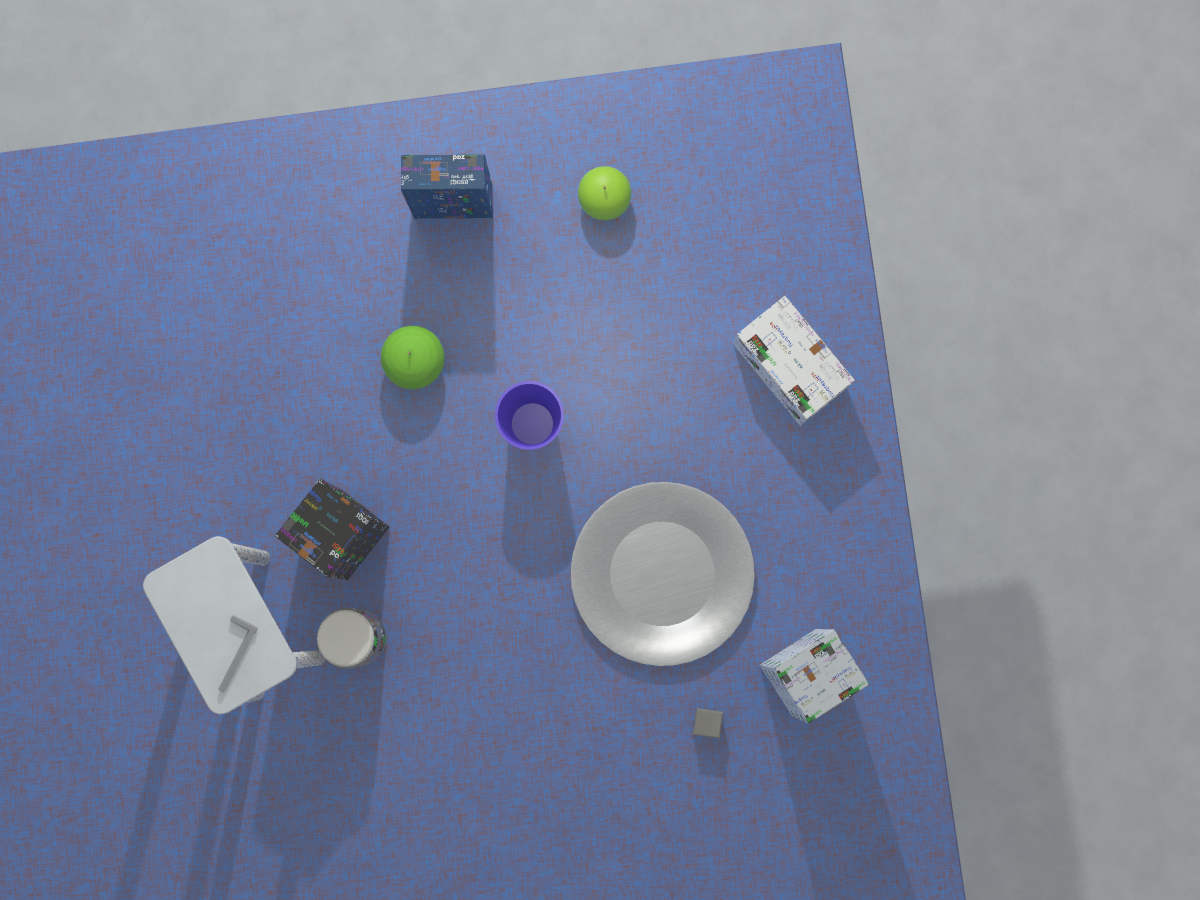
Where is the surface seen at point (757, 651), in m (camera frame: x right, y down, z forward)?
(0.180, 0.231, 2.403)

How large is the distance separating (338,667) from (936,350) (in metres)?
1.388

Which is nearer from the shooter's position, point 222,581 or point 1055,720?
point 222,581

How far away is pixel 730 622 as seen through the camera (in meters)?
2.392

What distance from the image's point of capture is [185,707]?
2398 millimetres

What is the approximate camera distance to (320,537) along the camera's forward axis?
2218 millimetres

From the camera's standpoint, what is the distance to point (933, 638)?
3.310 metres

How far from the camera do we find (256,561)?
2.334 m

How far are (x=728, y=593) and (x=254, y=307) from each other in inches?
25.21

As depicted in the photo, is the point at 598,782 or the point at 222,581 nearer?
the point at 222,581

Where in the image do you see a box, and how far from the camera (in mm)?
(792, 360), 2352 mm

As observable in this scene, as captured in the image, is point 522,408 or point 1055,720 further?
point 1055,720

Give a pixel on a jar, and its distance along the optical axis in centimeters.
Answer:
[351, 638], 228.7 centimeters

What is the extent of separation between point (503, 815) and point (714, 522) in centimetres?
41.1

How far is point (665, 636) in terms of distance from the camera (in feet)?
7.860

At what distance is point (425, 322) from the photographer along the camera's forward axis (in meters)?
2.435

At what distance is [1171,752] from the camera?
129.71 inches

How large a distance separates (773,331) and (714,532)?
241 mm

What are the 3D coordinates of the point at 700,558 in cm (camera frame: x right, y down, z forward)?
(11.5, 12.4, 240.8)
